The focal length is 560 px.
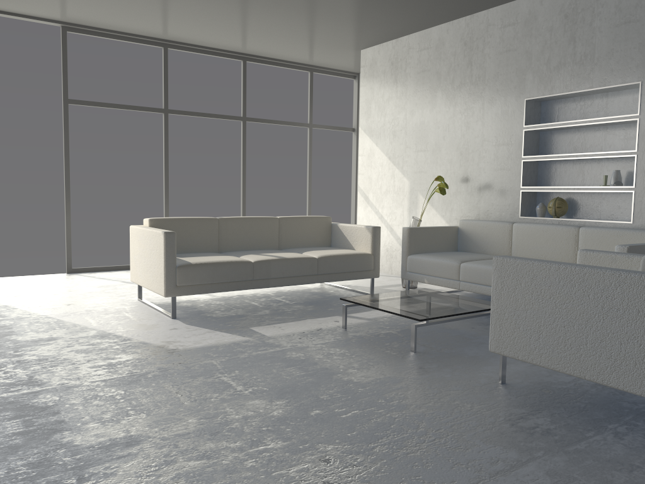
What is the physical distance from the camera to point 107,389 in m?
2.42

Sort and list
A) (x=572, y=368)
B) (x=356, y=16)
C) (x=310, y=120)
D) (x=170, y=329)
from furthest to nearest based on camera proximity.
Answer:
(x=310, y=120)
(x=356, y=16)
(x=170, y=329)
(x=572, y=368)

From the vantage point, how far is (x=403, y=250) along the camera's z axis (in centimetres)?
470

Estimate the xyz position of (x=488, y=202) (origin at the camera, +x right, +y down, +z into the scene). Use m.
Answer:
(1.48, -0.35, 4.98)

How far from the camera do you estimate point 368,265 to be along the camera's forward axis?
468 cm

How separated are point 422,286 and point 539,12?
2.53 metres

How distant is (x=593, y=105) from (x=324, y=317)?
8.83 ft

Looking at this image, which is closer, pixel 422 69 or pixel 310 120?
pixel 422 69

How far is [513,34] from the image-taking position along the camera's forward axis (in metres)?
4.71

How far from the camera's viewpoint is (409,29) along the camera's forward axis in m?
5.54

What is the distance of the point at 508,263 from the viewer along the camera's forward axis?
2430mm

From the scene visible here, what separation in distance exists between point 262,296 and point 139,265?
40.8 inches

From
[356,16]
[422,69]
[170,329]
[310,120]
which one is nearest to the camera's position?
[170,329]

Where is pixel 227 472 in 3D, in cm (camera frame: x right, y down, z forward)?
(-29, 71, 172)

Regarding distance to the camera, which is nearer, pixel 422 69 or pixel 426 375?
pixel 426 375

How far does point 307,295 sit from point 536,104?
252 cm

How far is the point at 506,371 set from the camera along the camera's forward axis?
2.75 m

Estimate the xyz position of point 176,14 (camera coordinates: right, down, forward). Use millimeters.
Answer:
(-1360, -2115, 5189)

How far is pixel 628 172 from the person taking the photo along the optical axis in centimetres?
417

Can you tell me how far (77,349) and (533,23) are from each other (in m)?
4.15

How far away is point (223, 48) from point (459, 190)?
3.18 m

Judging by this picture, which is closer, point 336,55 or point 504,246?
point 504,246

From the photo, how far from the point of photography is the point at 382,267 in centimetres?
619
